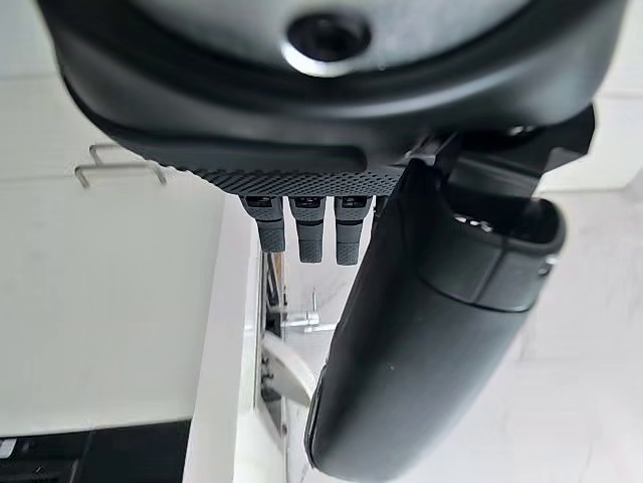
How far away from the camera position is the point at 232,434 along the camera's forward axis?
241 mm

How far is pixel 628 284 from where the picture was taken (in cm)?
85.8

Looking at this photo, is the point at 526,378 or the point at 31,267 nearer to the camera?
the point at 31,267

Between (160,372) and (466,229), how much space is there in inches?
12.99

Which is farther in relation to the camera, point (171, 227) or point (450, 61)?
point (171, 227)

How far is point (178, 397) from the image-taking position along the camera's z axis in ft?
0.928

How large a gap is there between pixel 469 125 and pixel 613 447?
0.934 meters

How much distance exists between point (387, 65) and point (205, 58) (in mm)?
29

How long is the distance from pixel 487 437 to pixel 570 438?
17.8 centimetres

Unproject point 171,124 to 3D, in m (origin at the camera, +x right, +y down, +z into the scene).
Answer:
(-0.030, -0.023, 0.055)

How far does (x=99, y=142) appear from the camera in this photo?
483mm

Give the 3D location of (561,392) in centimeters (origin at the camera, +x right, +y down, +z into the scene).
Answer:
(53.0, 32.5, 71.2)

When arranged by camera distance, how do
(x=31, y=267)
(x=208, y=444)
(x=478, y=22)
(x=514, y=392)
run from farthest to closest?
(x=514, y=392) → (x=31, y=267) → (x=208, y=444) → (x=478, y=22)

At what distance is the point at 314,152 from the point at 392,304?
0.036 m

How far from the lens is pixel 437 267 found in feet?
0.195

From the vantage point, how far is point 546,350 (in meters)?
0.768

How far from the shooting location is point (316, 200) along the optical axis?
0.482 ft

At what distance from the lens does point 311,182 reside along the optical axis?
0.302 feet

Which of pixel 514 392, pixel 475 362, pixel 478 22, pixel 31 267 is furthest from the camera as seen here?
pixel 514 392

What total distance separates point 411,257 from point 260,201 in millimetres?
99

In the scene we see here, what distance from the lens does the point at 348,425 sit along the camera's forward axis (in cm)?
8.6

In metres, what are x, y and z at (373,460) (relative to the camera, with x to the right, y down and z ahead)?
(0.011, 0.060, 0.090)

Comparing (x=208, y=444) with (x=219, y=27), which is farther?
(x=208, y=444)
